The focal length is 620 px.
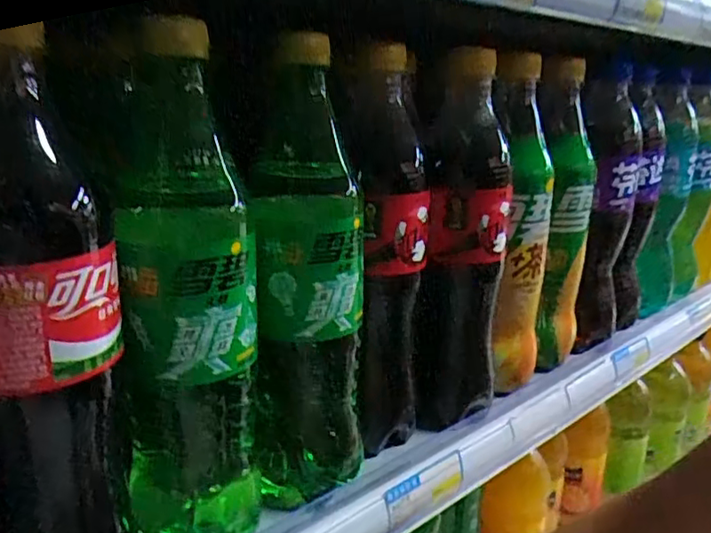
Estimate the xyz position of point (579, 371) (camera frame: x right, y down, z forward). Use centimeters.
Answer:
(18.0, 8.5, 49.7)

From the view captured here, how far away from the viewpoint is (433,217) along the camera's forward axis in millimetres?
349

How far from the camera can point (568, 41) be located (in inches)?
16.47

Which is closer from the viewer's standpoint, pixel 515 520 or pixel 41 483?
pixel 41 483

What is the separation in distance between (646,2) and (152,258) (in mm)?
353

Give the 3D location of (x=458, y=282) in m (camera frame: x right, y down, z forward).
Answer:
(0.061, 0.009, 0.370)

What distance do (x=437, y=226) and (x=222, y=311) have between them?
14.7cm

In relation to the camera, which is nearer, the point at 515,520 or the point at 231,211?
the point at 231,211

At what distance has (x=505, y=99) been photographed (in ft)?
1.253

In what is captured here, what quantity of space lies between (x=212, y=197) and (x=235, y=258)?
0.027 meters

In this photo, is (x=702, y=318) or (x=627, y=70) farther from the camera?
(x=702, y=318)

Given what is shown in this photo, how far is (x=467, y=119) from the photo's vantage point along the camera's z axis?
1.232 feet

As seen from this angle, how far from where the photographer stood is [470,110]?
37.0 centimetres

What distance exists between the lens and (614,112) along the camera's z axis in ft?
1.574

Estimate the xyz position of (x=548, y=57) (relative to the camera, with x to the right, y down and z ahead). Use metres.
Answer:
(0.127, -0.138, 0.406)

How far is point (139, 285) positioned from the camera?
24.7cm

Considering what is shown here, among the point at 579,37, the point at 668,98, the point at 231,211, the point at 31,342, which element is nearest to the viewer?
the point at 31,342

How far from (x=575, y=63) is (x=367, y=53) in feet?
0.647

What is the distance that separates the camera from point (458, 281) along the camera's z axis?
369 millimetres

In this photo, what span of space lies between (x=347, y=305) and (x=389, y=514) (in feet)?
0.453

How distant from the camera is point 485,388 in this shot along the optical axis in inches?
16.34

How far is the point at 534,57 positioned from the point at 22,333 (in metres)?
0.334

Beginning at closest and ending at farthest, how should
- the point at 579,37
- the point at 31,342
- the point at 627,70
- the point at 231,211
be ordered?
the point at 31,342 < the point at 231,211 < the point at 579,37 < the point at 627,70
